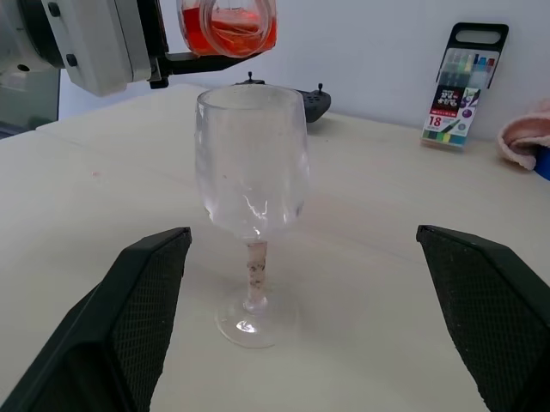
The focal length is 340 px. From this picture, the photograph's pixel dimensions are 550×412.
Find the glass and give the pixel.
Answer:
(251, 196)

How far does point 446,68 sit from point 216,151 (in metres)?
0.517

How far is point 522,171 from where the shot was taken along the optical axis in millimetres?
494

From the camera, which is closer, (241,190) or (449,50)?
(241,190)

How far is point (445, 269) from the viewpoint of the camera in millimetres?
88

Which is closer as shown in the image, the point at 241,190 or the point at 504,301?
the point at 504,301

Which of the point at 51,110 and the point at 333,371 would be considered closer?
the point at 333,371

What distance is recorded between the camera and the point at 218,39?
188 millimetres

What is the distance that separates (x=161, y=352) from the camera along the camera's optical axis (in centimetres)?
7.7

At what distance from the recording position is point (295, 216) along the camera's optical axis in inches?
8.03

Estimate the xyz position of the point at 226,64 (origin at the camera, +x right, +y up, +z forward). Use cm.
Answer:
(-2.9, 9.3, 21.9)

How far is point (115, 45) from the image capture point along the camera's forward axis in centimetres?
15.4

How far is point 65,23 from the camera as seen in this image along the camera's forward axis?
14.9 centimetres

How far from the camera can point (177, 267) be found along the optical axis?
0.091 meters

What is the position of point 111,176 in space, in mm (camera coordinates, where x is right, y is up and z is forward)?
(-218, 42, 460)

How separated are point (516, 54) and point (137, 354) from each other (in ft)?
2.167

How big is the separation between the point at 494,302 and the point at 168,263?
0.239 feet
